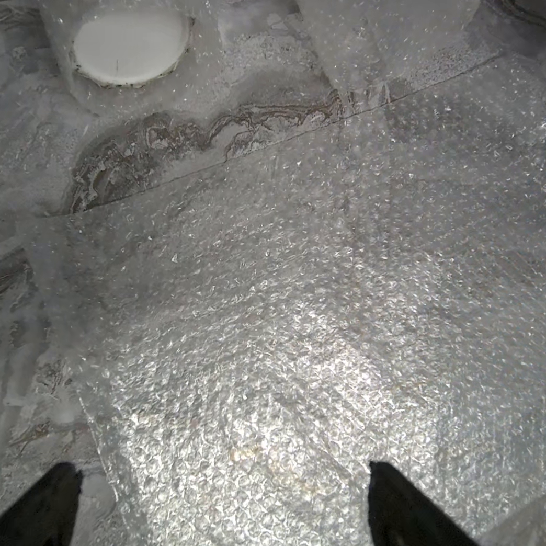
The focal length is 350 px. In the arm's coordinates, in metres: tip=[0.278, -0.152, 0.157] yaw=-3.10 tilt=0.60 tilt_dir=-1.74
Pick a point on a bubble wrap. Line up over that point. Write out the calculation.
Bubble wrap: pixel (340, 302)
Going straight down, the gripper lands at: (198, 400)
Error right in the image ≈ 0.103 m
Error up in the image ≈ 0.064 m
Image right, in the arm's axes = (cos(yaw), sin(yaw)) = (cos(-3.10), sin(-3.10)) = (-0.999, -0.042)
Image up, in the arm's axes = (-sin(yaw), cos(yaw)) = (0.042, -0.999)
Move = error right × image right + error up × image up = 0.103 × (-0.999, -0.042) + 0.064 × (0.042, -0.999) = (-0.100, -0.068) m
Goal = tip + move = (0.278, -0.152) + (-0.100, -0.068) = (0.178, -0.220) m
Length of the move = √((-0.100)² + (-0.068)²) = 0.121 m
Already lined up (within 0.02 m)? 0.121 ≥ 0.02, so no
